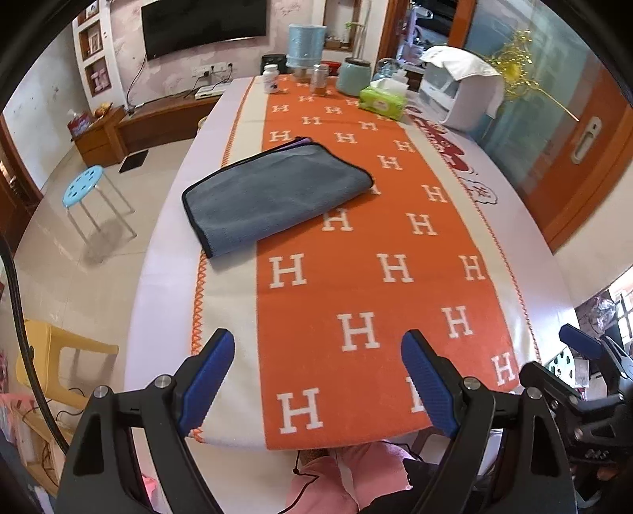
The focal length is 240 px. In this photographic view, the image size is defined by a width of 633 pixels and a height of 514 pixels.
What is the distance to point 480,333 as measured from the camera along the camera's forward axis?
29.0 centimetres

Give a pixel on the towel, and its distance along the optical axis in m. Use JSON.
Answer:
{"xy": [272, 197], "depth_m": 0.364}

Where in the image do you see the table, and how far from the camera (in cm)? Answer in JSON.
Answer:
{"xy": [522, 237], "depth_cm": 41.6}

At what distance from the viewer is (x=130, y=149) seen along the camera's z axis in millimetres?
1652

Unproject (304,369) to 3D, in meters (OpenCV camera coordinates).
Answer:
(-0.012, 0.113, 0.256)

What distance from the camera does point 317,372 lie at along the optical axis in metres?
0.255

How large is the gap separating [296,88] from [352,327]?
0.813m

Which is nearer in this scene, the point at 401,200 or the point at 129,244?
the point at 401,200

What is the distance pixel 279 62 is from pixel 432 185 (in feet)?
6.067

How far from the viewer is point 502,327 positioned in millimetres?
296

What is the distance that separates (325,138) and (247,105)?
1.008 feet

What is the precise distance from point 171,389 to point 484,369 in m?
0.365

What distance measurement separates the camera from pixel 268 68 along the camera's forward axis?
1.870ft

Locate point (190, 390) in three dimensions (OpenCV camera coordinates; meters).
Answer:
(-0.043, 0.042, 0.069)

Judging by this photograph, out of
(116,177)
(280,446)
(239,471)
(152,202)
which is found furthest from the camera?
(116,177)

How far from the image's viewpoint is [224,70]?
1537 millimetres

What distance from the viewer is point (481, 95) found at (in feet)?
1.656

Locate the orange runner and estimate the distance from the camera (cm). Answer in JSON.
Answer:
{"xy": [356, 284], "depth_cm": 31.6}

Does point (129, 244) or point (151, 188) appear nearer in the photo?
point (129, 244)

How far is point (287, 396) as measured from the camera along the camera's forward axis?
0.238 m
